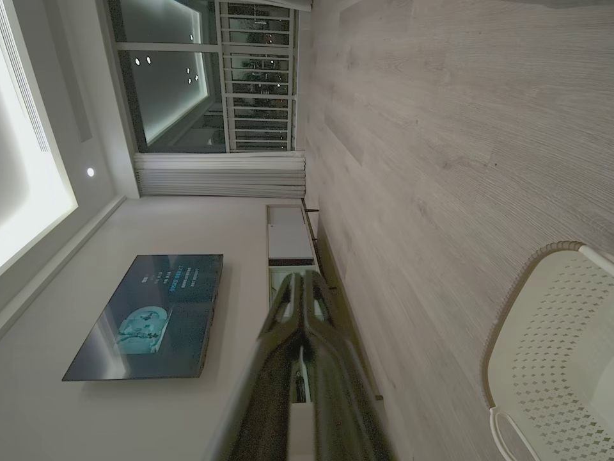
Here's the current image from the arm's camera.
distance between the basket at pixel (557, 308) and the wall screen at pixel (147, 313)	2.26 m
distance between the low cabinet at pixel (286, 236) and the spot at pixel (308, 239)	0.18 m
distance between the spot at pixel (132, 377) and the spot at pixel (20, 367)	0.79 m
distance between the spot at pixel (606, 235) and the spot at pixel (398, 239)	0.79 m
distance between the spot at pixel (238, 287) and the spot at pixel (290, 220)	0.71 m
